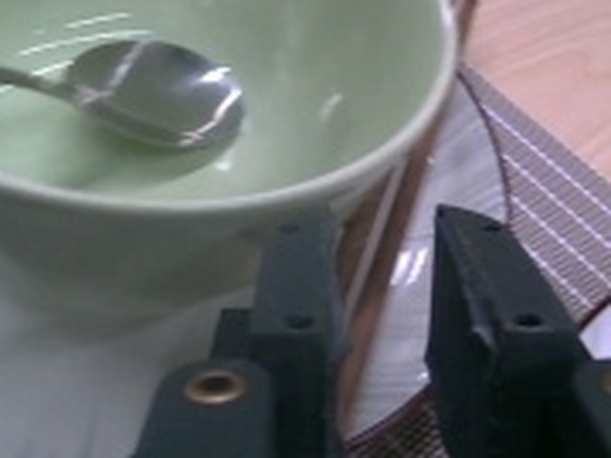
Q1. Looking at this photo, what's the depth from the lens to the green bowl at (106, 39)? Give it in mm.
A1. 195 mm.

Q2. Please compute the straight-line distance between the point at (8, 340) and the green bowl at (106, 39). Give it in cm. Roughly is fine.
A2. 8 cm.

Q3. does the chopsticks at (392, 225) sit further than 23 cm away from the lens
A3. No.

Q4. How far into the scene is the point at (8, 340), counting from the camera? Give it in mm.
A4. 161 mm.

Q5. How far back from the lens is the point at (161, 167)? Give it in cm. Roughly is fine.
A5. 19 cm.

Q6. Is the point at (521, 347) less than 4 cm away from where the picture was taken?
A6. No.

